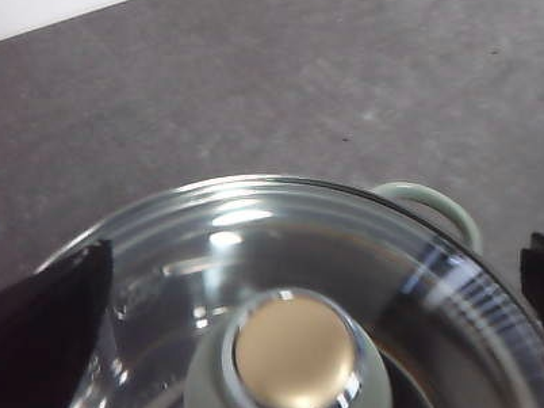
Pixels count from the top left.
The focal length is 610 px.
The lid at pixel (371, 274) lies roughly 18.9 cm from the fingertips.
